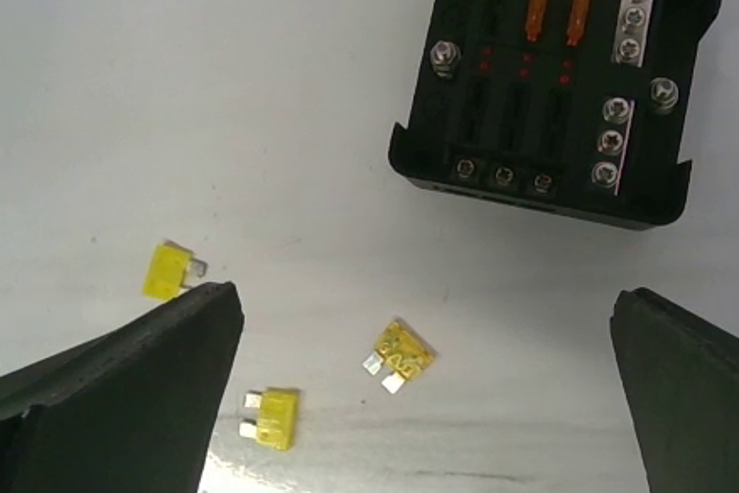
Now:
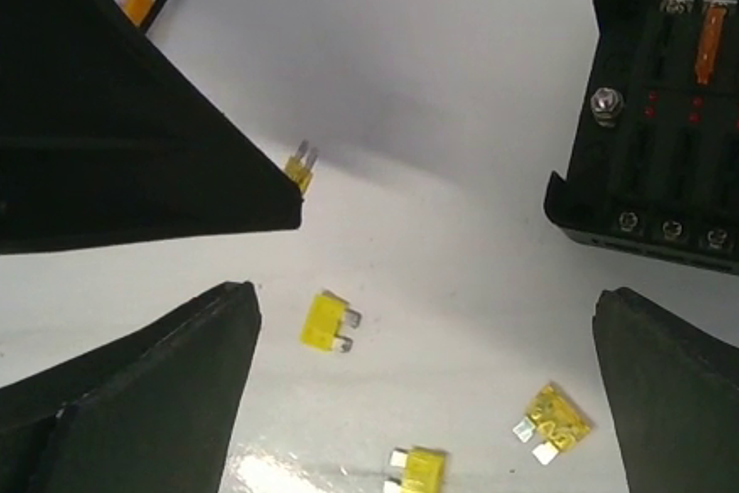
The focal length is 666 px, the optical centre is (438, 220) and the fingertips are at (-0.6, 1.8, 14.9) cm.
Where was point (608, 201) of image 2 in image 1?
[446, 150]
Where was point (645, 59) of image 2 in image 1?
[480, 15]
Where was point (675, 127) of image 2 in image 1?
[507, 81]
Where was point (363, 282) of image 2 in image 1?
[207, 232]
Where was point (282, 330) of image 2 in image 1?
[124, 282]
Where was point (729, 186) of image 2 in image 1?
[554, 137]
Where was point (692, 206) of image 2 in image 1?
[522, 155]
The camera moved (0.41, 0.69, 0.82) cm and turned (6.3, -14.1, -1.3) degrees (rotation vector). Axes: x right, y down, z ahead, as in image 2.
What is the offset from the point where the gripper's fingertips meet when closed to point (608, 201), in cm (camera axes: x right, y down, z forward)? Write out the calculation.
Same point in image 1: (446, 150)
Lens distortion: small
Corrected for the turn = (446, 150) rotated by (-6.3, 14.1, 1.3) degrees = (614, 225)
Parallax in y = 225 - 201 = 24 px
Pixels from centre = 225 - 220 = 5 px
Depth = (focal length * move down - pixels from centre * move ahead) / parallax = (666 * 0.69 - 5 * 0.82) / 24 = (459.54 - 4.1) / 24 = 455.44 / 24 = 19.0 cm
Right of the camera = (x - centre x) * depth / focal length = (608 - 438) * 19.0 / 666 = 4.8 cm
Down from the camera = (y - centre y) * depth / focal length = (201 - 220) * 19.0 / 666 = -0.5 cm
From the fingertips = (right, down, depth) - fingertips = (4.8, -0.5, 19.0) - (-0.6, 1.8, 14.9) = (5.4, -2.3, 4.1) cm
Would closing now pinch that exact spot? no
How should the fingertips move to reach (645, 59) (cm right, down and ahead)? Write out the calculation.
Same point in image 1: (480, 15)
Lens distortion: small
Corrected for the turn = (480, 15) rotated by (-6.3, 14.1, 1.3) degrees = (651, 88)
Parallax in y = 88 - 59 = 29 px
Pixels from centre = 88 - 220 = -132 px
Depth = (focal length * move down - pixels from centre * move ahead) / parallax = (666 * 0.69 - (-132) * 0.82) / 29 = (459.54 - (-108.24)) / 29 = 567.78 / 29 = 19.6 cm
Right of the camera = (x - centre x) * depth / focal length = (645 - 438) * 19.6 / 666 = 6.1 cm
Down from the camera = (y - centre y) * depth / focal length = (59 - 220) * 19.6 / 666 = -4.7 cm
From the fingertips = (right, down, depth) - fingertips = (6.1, -4.7, 19.6) - (-0.6, 1.8, 14.9) = (6.7, -6.5, 4.7) cm
Would closing now pinch that exact spot? no
